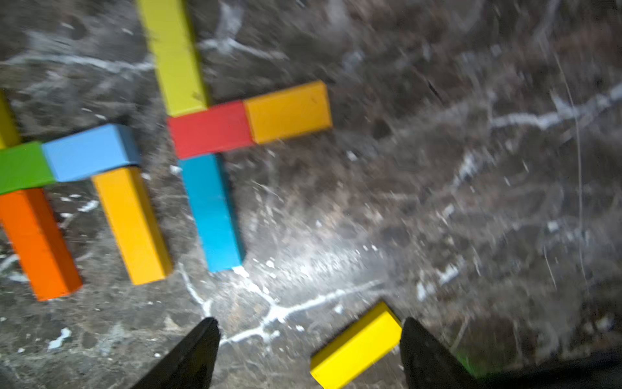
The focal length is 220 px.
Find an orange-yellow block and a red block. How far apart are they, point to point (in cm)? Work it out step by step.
Orange-yellow block: pixel (290, 112), depth ≈ 16.4 cm
Red block: pixel (210, 131), depth ≈ 16.7 cm
Gap across the image ≈ 6.2 cm
Depth gap = 16.7 - 16.4 = 0.3 cm
Straight-line distance = sqrt(gap across the image^2 + depth gap^2) = sqrt(6.2^2 + 0.3^2) = 6.2 cm
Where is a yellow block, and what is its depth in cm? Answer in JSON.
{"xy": [370, 338], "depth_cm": 19.4}
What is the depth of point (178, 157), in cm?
17.0
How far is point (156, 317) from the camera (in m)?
0.209
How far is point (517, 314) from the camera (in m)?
0.204
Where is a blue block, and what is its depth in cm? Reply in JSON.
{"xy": [102, 149], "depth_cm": 16.9}
